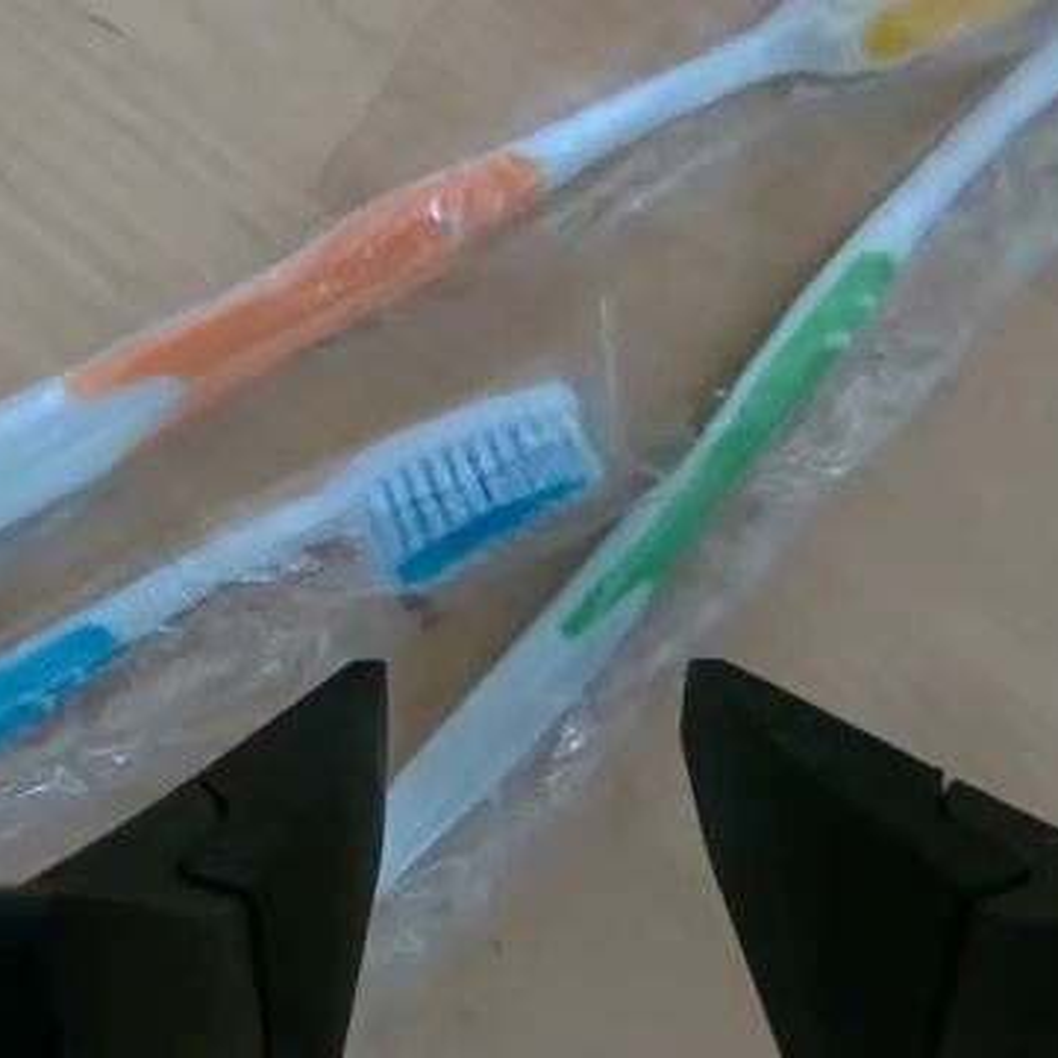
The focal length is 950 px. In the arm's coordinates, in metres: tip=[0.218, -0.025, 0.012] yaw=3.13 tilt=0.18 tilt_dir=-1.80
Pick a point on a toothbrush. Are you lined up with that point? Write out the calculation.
Toothbrush: at (648, 545)
Spot straight below the gripper: (514, 636)
Offset right in the image ≈ 0.018 m
Offset up in the image ≈ 0.013 m
Image right, in the arm's axes = (cos(yaw), sin(yaw)) = (cos(3.13), sin(3.13)) = (-1.000, 0.012)
Image up, in the arm's axes = (-sin(yaw), cos(yaw)) = (-0.012, -1.000)
Move = offset right × image right + offset up × image up = 0.018 × (-1.000, 0.012) + 0.013 × (-0.012, -1.000) = (-0.018, -0.013) m
Target = tip + move = (0.218, -0.025) + (-0.018, -0.013) = (0.200, -0.038) m
Distance to move = √((-0.018)² + (-0.013)²) = 0.022 m
Lined up (within 0.02 m)? 0.022 ≥ 0.02, so no
